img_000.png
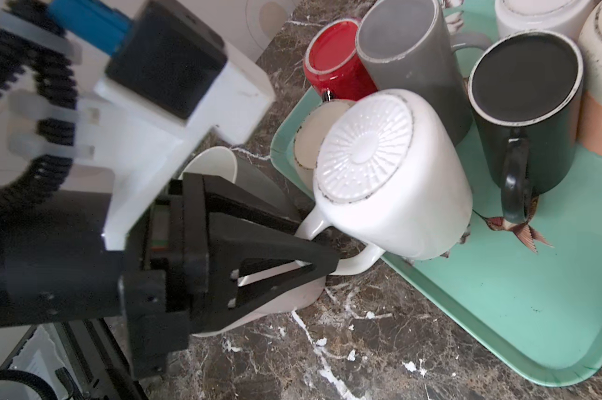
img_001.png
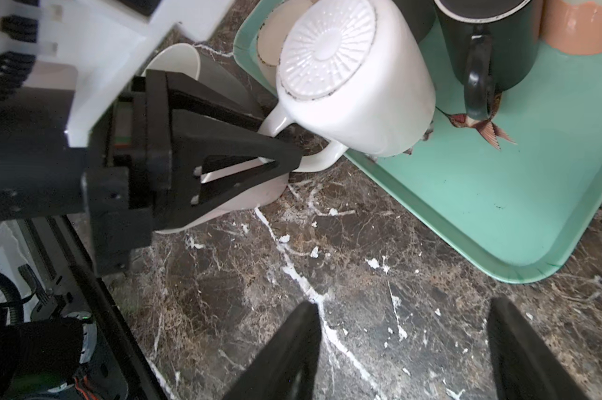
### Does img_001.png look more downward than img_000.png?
yes

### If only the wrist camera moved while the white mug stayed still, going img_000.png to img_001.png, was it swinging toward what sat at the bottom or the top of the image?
the bottom

